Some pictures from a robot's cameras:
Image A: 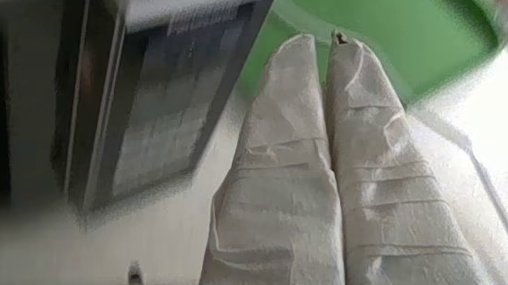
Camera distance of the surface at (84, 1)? 11.2 in
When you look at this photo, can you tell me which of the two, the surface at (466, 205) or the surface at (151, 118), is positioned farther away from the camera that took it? the surface at (466, 205)
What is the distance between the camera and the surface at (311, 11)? 27.5 in
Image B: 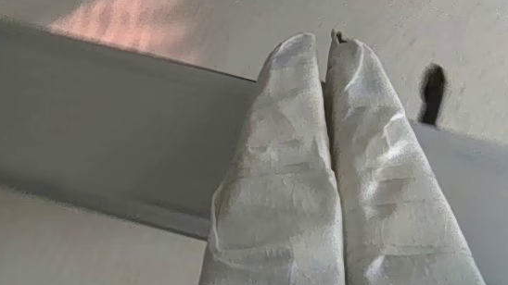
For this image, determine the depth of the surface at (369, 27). 15.2 in
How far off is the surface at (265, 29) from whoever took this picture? 15.2 in
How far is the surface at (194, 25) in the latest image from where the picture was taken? 15.2 in
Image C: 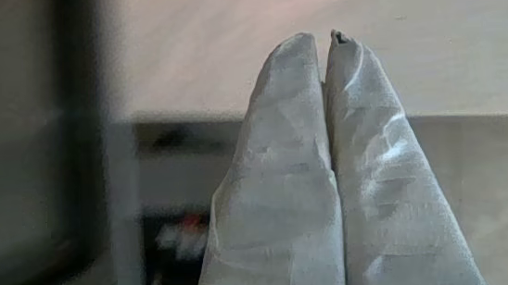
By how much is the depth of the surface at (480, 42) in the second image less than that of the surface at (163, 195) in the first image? 5.7 in
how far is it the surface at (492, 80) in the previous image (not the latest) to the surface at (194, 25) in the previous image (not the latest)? 7.8 in
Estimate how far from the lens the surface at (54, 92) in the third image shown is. 16.6 in
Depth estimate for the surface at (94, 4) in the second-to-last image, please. 15.2 in
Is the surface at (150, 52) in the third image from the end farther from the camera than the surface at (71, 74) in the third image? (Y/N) N
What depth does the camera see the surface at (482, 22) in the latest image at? 14.8 in
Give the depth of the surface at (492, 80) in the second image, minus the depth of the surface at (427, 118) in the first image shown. -10.7 in
